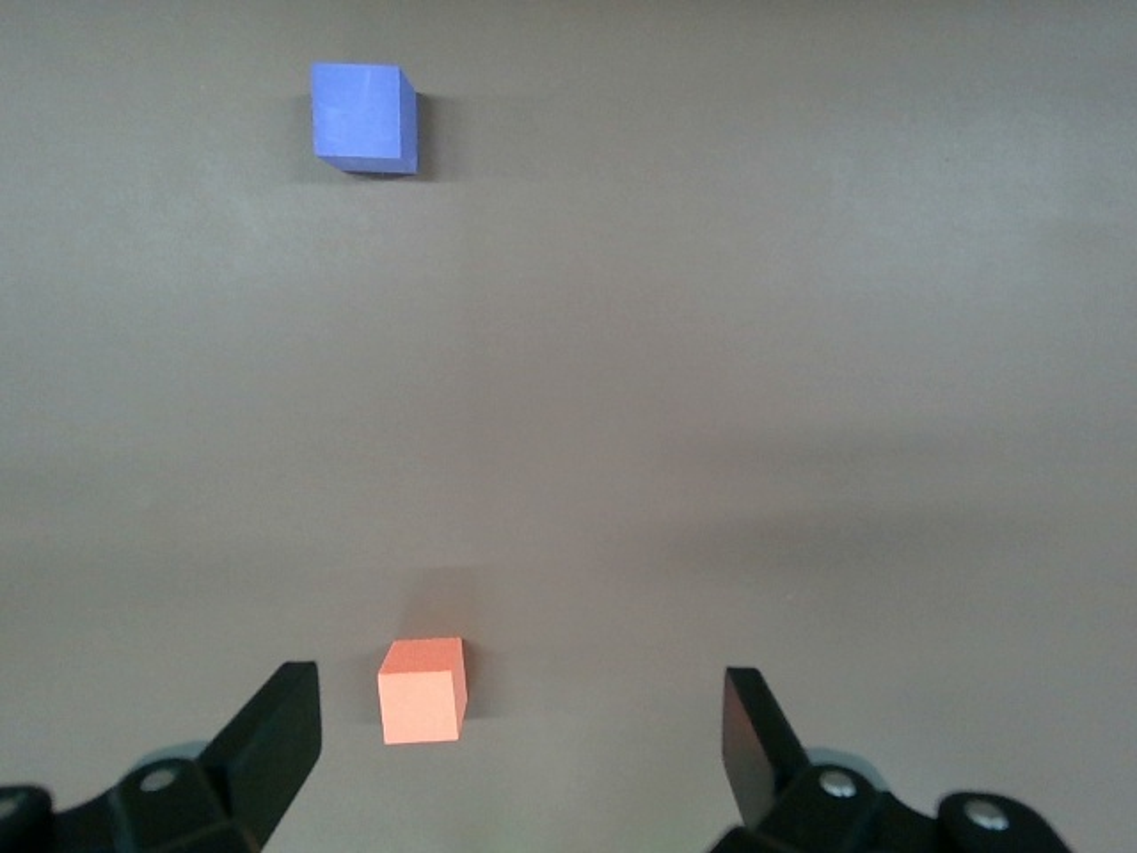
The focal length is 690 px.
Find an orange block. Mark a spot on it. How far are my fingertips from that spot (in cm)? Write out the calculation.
Where the fingertips would meet: at (527, 679), depth ≈ 16.4 cm
Orange block: at (423, 670), depth ≈ 55.5 cm
Forward = object depth - fingertip depth = 55.5 - 16.4 = 39.1 cm
Right of the fingertips ≈ -11.0 cm
Down from the fingertips ≈ 13.6 cm
Straight-line distance = sqrt(forward^2 + right^2 + down^2) = sqrt(39.1^2 + (-11.0)^2 + 13.6^2) = 42.8 cm
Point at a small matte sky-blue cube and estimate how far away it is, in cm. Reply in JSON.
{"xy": [365, 111], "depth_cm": 46.5}
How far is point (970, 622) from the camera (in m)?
0.624
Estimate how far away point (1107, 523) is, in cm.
61.0
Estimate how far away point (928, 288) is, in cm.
56.3
